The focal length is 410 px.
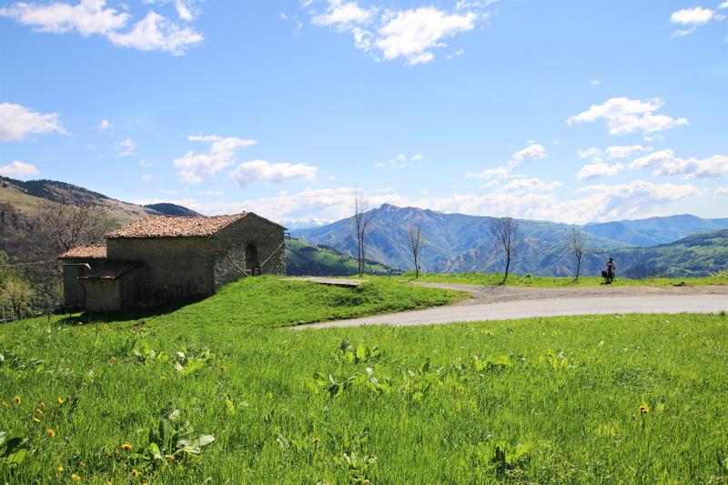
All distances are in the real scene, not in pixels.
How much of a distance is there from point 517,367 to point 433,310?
20.6 m

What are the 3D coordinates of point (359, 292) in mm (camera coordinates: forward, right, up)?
(33156, -329, -4023)

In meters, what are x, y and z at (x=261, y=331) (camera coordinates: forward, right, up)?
(11.23, -2.79, -2.43)

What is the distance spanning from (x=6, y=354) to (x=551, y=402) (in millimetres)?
8150

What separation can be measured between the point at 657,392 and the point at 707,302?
21.7m

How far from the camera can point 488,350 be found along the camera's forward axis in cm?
870

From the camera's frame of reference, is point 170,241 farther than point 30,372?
Yes

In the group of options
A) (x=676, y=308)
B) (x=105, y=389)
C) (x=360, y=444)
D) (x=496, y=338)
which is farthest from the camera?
(x=676, y=308)

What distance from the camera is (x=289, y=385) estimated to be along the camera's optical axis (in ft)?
19.0

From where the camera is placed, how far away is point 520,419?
479 cm

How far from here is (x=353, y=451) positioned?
155 inches

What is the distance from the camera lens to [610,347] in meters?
9.45

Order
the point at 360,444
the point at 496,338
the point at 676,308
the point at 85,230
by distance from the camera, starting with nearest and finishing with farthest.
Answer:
the point at 360,444
the point at 496,338
the point at 676,308
the point at 85,230

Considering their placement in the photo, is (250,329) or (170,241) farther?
(170,241)

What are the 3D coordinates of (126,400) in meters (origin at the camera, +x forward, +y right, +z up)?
(4.77, -2.74, -1.83)

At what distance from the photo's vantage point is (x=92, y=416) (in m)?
4.32

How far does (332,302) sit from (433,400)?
27452 millimetres

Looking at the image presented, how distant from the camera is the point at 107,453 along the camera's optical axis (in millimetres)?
3584

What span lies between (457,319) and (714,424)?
17.1 metres

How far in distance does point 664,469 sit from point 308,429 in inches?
136

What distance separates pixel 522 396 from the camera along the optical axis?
5.66m

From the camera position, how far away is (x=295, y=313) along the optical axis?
101ft

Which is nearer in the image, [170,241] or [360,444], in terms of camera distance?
[360,444]
